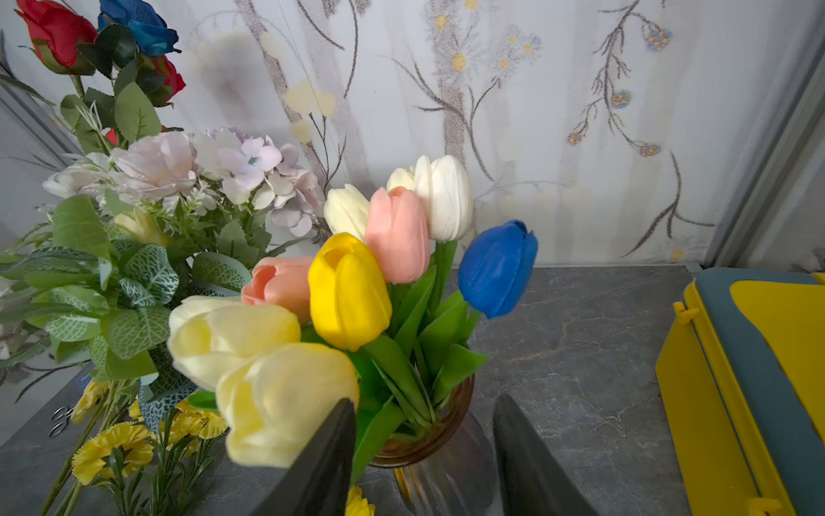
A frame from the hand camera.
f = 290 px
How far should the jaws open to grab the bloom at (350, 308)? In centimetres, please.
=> 3 cm
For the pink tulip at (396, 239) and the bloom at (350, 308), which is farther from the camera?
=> The pink tulip
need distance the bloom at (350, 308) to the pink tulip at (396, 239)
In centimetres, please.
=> 4 cm
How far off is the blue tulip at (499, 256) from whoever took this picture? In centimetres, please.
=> 13 cm
